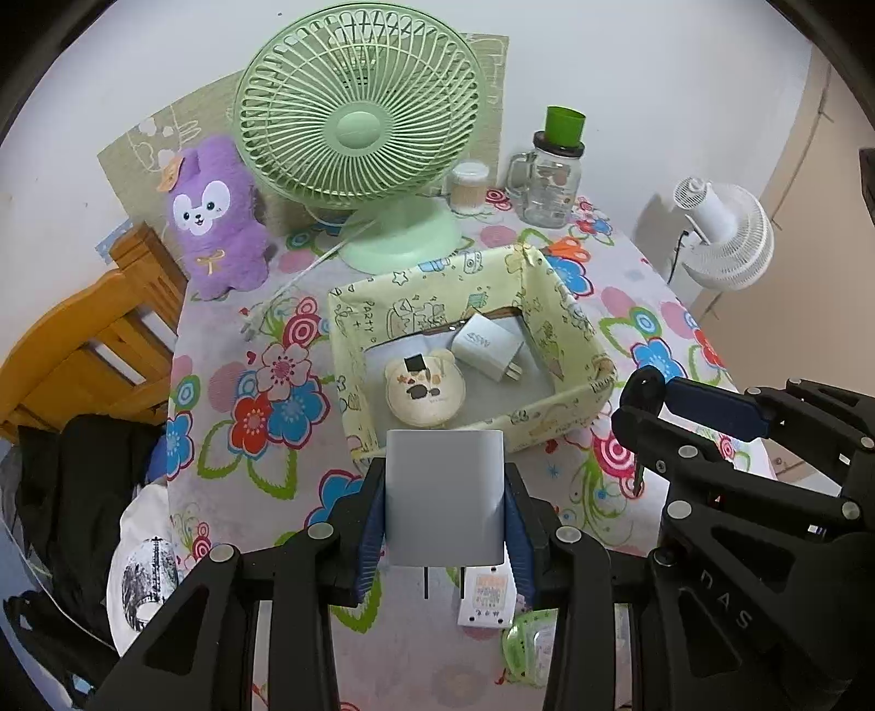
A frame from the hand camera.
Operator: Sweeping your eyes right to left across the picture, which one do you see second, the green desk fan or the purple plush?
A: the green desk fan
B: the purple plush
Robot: B: the purple plush
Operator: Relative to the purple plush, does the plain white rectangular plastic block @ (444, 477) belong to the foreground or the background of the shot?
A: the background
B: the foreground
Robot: B: the foreground
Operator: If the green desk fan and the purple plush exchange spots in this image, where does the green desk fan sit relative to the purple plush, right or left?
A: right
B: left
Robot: B: left
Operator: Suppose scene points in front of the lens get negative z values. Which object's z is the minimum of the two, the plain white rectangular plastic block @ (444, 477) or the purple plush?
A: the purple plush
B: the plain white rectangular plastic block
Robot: A: the purple plush
